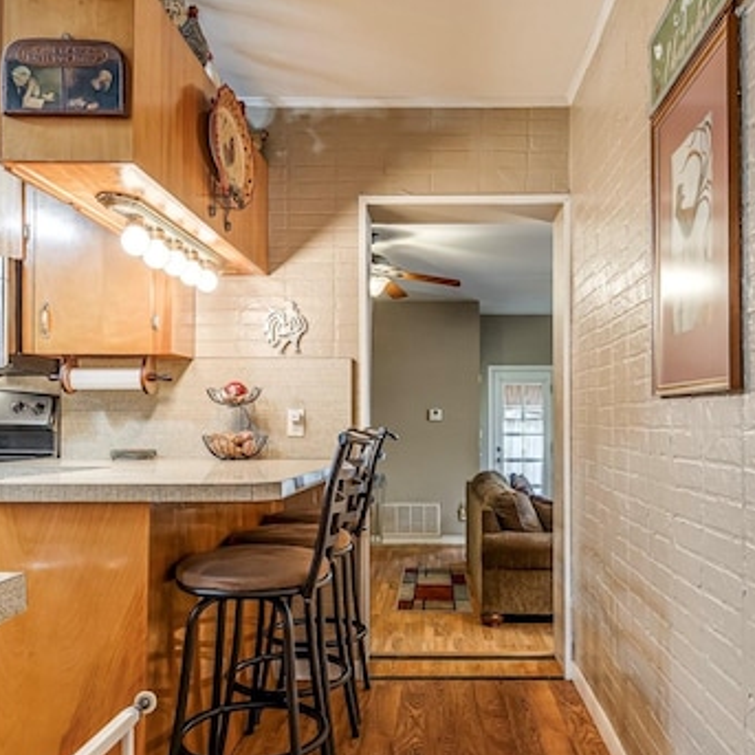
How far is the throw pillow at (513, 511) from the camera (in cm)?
436.5
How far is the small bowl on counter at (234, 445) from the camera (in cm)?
316.4
